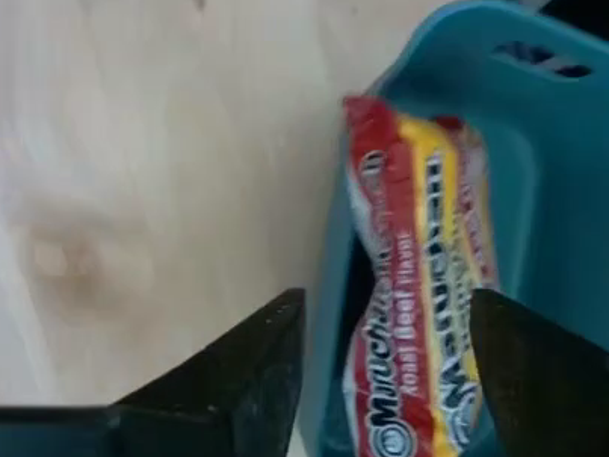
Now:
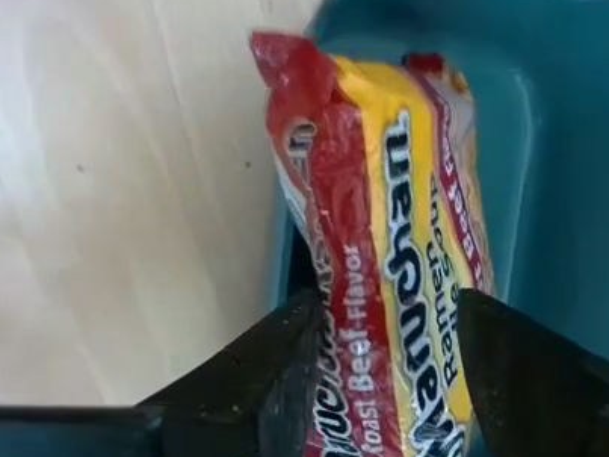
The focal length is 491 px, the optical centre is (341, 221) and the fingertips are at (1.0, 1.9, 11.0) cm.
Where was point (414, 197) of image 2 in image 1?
[443, 209]
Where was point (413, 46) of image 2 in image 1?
[439, 110]
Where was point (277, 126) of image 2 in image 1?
[357, 154]
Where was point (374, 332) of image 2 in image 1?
[416, 296]
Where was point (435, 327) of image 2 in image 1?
[456, 305]
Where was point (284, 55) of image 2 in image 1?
[364, 114]
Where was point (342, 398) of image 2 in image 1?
[389, 346]
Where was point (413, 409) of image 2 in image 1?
[440, 358]
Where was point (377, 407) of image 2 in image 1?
[415, 352]
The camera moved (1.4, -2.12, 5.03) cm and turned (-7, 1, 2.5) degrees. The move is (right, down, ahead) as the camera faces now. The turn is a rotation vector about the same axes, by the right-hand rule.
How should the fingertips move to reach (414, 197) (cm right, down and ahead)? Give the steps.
Match in image 1: (443, 209)
Lens distortion: small
Corrected for the turn = (443, 209) rotated by (7, -1, -2.5) degrees = (433, 144)
Shift in y = 144 - 197 = -53 px
Pixels from centre = 144 - 221 = -77 px
Depth = (focal length * move down - pixels from centre * move ahead) / shift = (491 * (-2.12) - (-77) * 5.03) / (-53) = (-1040.92 - (-387.31)) / (-53) = -653.61 / (-53) = 12.3 cm
Right of the camera = (x - centre x) * depth / focal length = (414 - 341) * 12.3 / 491 = 1.8 cm
Down from the camera = (y - centre y) * depth / focal length = (197 - 221) * 12.3 / 491 = -0.6 cm
From the fingertips = (right, down, depth) - fingertips = (1.8, -0.6, 12.3) - (1.0, 1.9, 11.0) = (0.8, -2.5, 1.3) cm
If I closed now, would that point be between the fingertips? no
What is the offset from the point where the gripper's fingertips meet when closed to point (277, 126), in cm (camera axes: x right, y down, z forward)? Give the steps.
Match in image 1: (357, 154)
Lens distortion: small
Corrected for the turn = (357, 154) rotated by (7, -1, -2.5) degrees = (344, 91)
Shift in x = 344 - 277 = 67 px
Pixels from centre = 344 - 341 = 3 px
Depth = (focal length * move right - pixels from centre * move ahead) / shift = (491 * 1.4 - 3 * 5.03) / 67 = (687.4 - 15.09) / 67 = 672.31 / 67 = 10.0 cm
Right of the camera = (x - centre x) * depth / focal length = (277 - 341) * 10.0 / 491 = -1.3 cm
Down from the camera = (y - centre y) * depth / focal length = (126 - 221) * 10.0 / 491 = -1.9 cm
From the fingertips = (right, down, depth) - fingertips = (-1.3, -1.9, 10.0) - (1.0, 1.9, 11.0) = (-2.3, -3.8, -1.0) cm
If I closed now, would that point be between the fingertips? no
